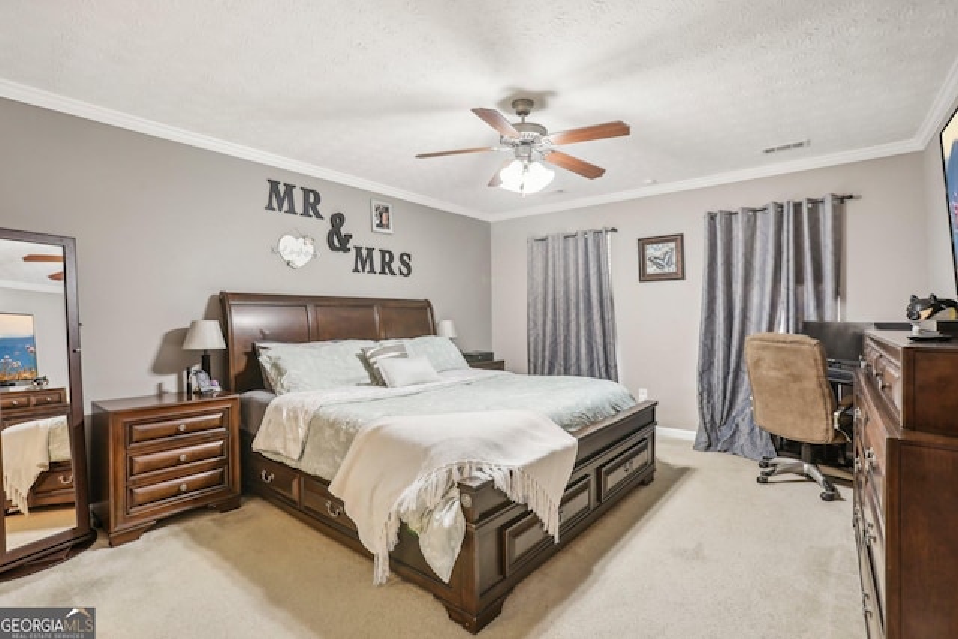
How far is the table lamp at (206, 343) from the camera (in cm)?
308.0
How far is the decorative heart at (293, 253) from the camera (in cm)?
391.4
